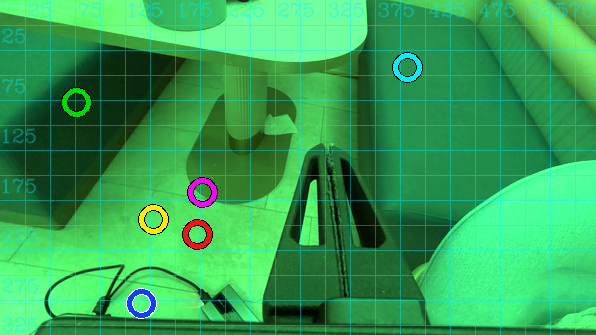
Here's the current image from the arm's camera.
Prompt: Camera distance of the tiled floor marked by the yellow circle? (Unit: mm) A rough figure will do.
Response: About 1011 millimetres

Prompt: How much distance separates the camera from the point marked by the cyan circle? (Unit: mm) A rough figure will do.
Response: About 1003 millimetres

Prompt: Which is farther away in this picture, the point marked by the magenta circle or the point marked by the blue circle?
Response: The point marked by the magenta circle

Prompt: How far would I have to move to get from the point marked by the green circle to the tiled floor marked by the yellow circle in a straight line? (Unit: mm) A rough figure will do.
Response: About 418 millimetres

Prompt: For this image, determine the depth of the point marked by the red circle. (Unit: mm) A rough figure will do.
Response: About 992 millimetres

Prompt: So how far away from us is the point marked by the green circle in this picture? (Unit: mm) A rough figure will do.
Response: About 873 millimetres

